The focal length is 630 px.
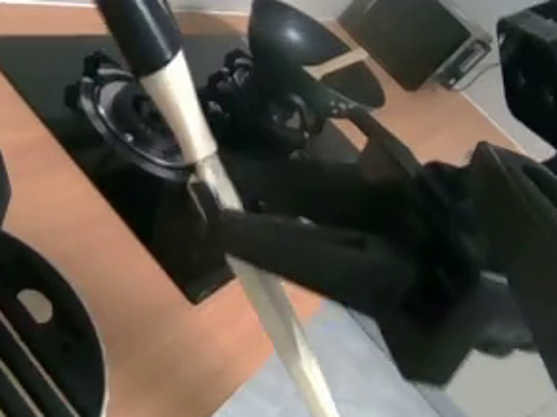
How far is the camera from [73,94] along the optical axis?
0.749 metres

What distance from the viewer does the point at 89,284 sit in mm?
584

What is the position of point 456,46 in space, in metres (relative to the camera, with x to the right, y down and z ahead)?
(0.468, -0.436, 1.731)

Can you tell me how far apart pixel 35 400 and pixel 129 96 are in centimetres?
57.9

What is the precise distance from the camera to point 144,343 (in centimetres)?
59.3

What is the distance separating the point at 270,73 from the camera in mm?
907

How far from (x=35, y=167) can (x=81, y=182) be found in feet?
0.184

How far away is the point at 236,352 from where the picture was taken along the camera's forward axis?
26.98 inches

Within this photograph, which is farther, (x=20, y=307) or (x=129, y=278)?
(x=129, y=278)

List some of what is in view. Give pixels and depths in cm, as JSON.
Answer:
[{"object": "black board", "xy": [44, 62], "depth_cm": 76.4}]

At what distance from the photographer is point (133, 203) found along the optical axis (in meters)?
0.717

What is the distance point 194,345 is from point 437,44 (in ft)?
4.378

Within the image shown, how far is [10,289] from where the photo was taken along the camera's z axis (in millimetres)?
279

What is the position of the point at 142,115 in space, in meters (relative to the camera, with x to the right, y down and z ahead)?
(-0.177, -0.119, 0.779)

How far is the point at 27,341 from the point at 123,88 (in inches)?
22.00

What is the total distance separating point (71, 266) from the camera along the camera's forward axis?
581mm
